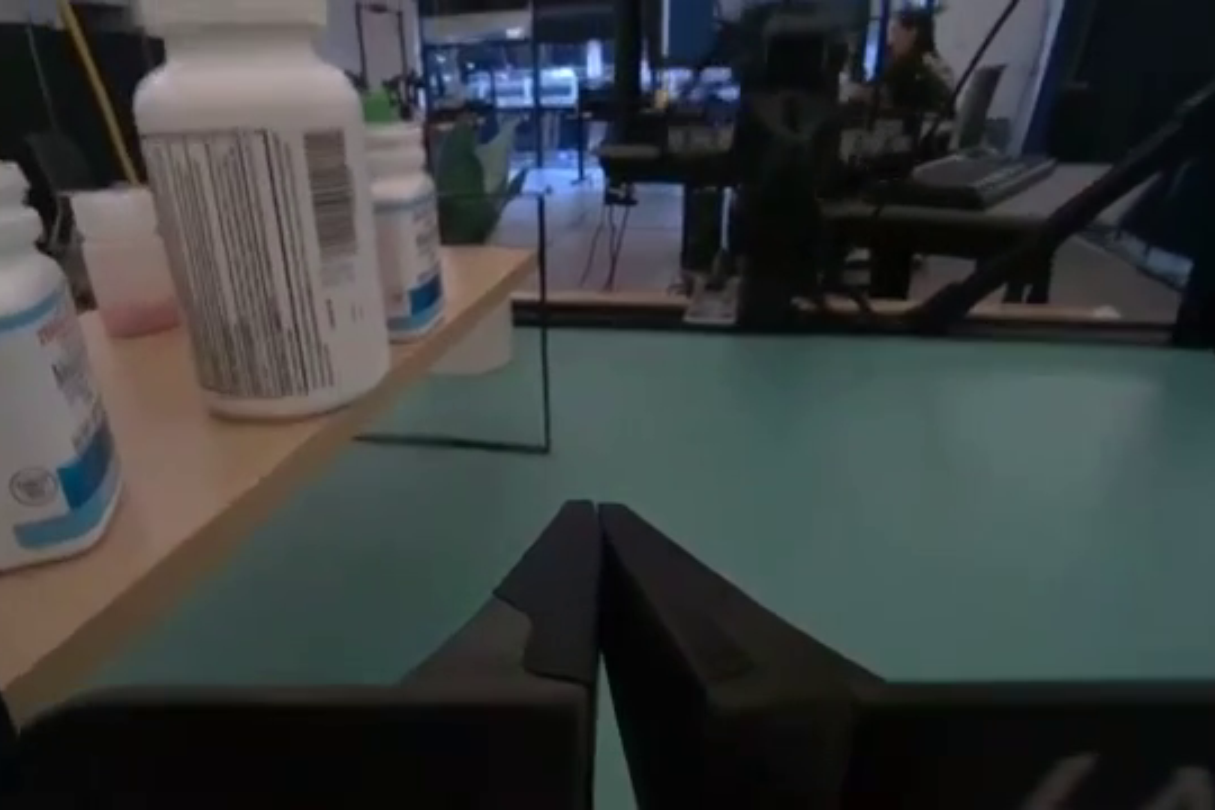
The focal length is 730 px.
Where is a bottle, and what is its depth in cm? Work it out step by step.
Position in the image: (246, 109)
Edges: (161, 215), (368, 191)
Span in pixels = sqrt((368 - 161)**2 + (215 - 191)**2) = 208 px
Actual span ~ 5.9 cm
Depth = focal length * actual span / span in pixels = 730 * 5.9 / 208 = 20.7 cm
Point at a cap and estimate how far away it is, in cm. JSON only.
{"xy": [111, 212], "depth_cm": 31.1}
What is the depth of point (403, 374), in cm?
28.0
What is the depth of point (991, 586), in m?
0.369
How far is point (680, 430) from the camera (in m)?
0.548
